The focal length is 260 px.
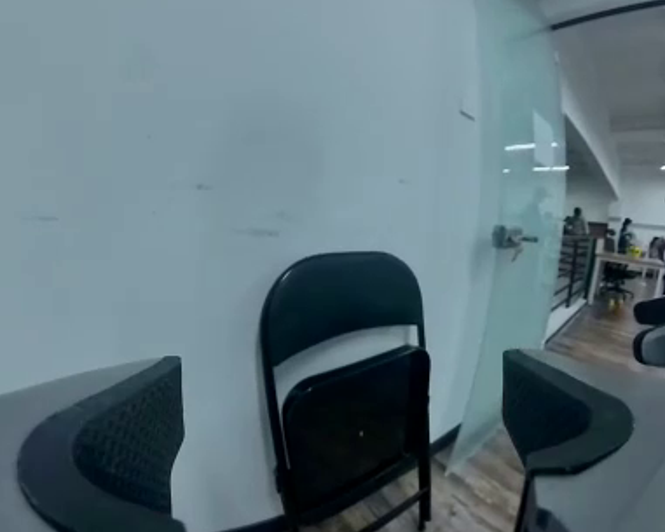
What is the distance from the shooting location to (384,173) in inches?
25.06

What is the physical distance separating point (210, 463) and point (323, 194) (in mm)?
711

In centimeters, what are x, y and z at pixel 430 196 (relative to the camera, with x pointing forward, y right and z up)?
(73.1, 29.0, 20.3)

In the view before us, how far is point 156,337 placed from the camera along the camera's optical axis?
45.5 centimetres

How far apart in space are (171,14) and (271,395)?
76.9 centimetres

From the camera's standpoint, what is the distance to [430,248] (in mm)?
773

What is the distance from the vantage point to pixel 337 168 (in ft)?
1.87

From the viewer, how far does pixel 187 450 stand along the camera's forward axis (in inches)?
20.64

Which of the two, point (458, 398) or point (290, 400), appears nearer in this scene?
point (290, 400)

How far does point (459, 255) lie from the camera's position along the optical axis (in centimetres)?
85.5

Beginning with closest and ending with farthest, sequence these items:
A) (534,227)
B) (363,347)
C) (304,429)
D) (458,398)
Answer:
1. (304,429)
2. (363,347)
3. (534,227)
4. (458,398)

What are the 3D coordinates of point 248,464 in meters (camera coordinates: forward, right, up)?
(0.611, -0.220, -0.529)

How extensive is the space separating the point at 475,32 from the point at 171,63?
1.08m

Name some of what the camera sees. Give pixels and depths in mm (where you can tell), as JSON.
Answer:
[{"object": "frosted glass door", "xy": [526, 152]}, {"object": "black folding chair", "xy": [346, 377], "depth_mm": 558}, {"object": "pale wall", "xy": [163, 135], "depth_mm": 390}, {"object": "metal handle", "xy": [514, 239], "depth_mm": 775}]

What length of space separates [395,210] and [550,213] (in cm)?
96.7

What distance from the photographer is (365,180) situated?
2.008 ft

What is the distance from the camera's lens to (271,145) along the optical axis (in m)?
0.49

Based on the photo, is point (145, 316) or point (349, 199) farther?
point (349, 199)
